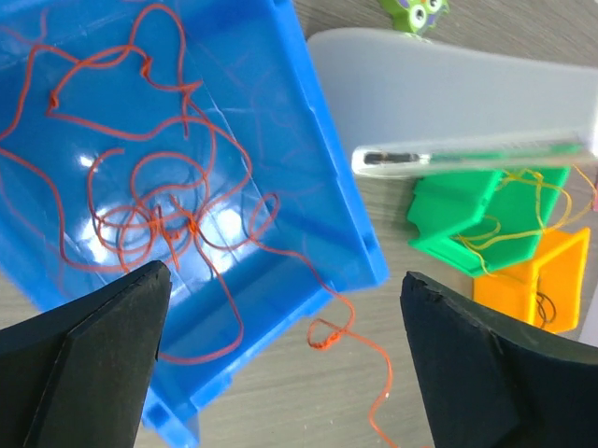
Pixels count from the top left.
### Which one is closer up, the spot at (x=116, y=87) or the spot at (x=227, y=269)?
spot at (x=116, y=87)

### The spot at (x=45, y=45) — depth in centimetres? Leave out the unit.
20.8

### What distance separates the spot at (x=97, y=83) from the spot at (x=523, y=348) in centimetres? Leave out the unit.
24.7

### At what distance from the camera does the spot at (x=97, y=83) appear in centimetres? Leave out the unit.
23.1

